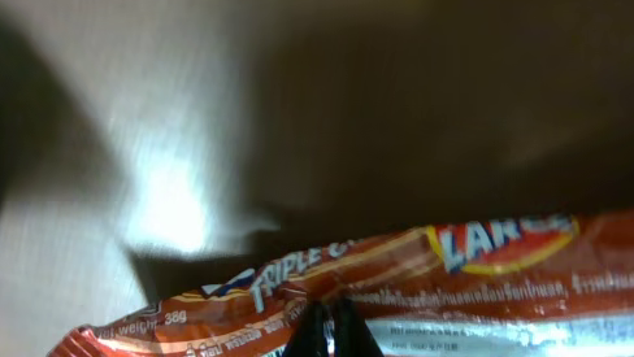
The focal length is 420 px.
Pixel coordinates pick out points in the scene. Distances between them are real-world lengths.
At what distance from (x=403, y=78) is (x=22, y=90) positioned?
0.246ft

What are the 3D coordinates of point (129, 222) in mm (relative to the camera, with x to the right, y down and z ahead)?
(-42, 10, 93)

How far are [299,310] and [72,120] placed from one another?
61 mm

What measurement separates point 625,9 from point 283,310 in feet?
0.297

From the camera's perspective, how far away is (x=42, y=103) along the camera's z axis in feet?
0.275

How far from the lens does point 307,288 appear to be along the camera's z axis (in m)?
0.091

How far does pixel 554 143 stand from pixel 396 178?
3.4cm

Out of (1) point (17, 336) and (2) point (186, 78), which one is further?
(1) point (17, 336)

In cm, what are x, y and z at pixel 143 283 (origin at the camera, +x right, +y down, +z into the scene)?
(-4.1, 2.5, 9.9)

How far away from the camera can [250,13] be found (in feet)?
0.257

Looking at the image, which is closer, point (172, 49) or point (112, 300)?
point (172, 49)

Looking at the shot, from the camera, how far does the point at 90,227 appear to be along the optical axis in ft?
0.308

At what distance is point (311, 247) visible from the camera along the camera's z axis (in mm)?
97

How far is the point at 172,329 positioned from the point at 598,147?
10.1cm

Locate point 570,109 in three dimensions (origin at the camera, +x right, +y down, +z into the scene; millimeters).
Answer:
(52, -14, 86)

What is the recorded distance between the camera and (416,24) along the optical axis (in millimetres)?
80

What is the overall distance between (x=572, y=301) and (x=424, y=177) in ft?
0.134

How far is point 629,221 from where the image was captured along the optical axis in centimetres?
8.9

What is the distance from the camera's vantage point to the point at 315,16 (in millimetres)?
79

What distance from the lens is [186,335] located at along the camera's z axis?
93mm

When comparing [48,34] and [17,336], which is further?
[17,336]
